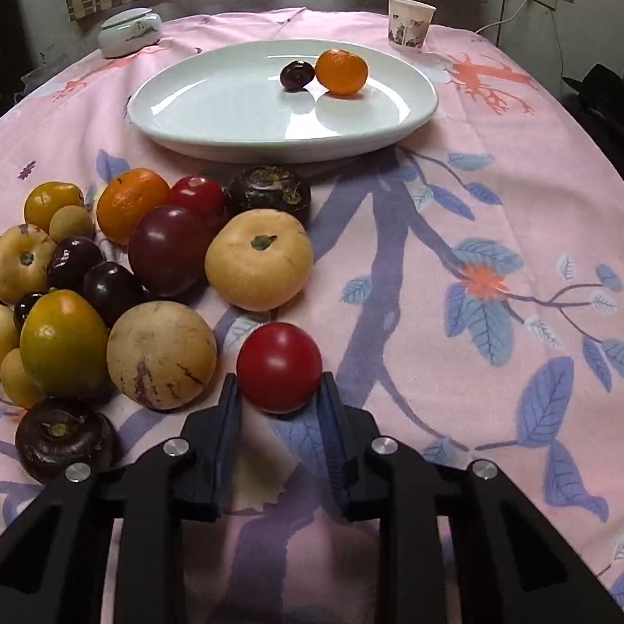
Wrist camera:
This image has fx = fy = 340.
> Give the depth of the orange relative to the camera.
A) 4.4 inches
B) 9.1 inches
B)
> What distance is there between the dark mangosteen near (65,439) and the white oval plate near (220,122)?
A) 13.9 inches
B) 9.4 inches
B)
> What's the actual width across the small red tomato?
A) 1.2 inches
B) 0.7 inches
A)
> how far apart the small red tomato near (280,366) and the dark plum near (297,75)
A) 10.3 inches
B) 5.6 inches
A)
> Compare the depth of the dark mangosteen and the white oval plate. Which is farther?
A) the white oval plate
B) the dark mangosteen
A)
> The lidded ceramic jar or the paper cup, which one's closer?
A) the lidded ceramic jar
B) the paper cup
B)
